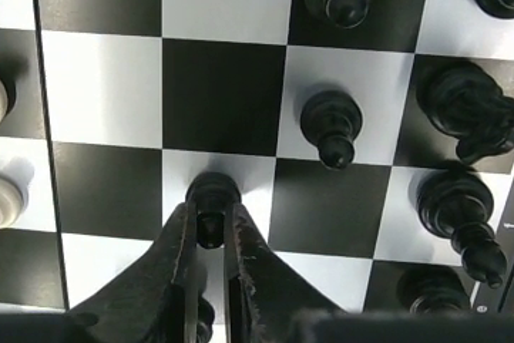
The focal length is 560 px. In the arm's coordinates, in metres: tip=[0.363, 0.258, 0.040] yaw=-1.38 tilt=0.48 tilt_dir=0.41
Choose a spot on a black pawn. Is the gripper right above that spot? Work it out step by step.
Black pawn: at (212, 188)
Spot straight below the gripper: (208, 220)
Gap right in the picture ~ 0.000 m
Gap up in the picture ~ 0.005 m
Picture right, in the arm's axes = (cos(yaw), sin(yaw)) = (cos(-1.38), sin(-1.38)) = (0.190, -0.982)
Picture up, in the arm's axes = (-sin(yaw), cos(yaw)) = (0.982, 0.190)
Move = gap right * picture right + gap up * picture up = 0.000 * (0.190, -0.982) + 0.005 * (0.982, 0.190) = (0.005, 0.001) m
Goal = tip + move = (0.363, 0.258) + (0.005, 0.001) = (0.368, 0.259) m
Length of the move = sqrt(0.005**2 + 0.001**2) = 0.005 m
Lined up (within 0.02 m)? 0.005 < 0.02, so yes
